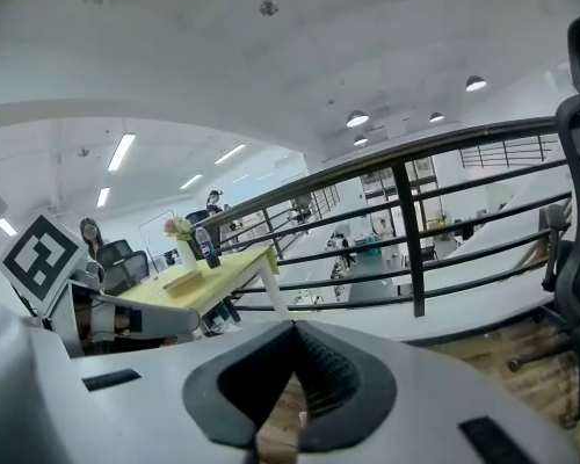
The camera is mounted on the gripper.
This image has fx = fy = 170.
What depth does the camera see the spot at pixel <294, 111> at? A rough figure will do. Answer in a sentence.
The distance from the camera to the spot at pixel <294, 111> is 378 cm.
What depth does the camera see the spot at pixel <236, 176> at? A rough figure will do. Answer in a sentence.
The distance from the camera to the spot at pixel <236, 176> is 571 cm.
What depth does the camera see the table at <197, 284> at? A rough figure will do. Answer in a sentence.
The distance from the camera to the table at <197, 284> is 62 cm.
